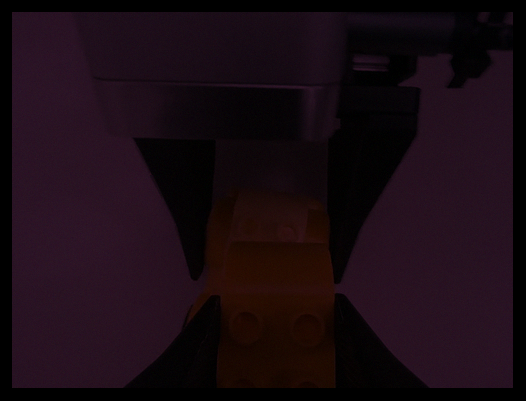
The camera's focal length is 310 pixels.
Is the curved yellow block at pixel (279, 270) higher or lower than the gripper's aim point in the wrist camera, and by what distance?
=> 1.5 centimeters up.
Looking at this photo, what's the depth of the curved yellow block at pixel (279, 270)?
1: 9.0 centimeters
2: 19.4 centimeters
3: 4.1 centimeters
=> 1
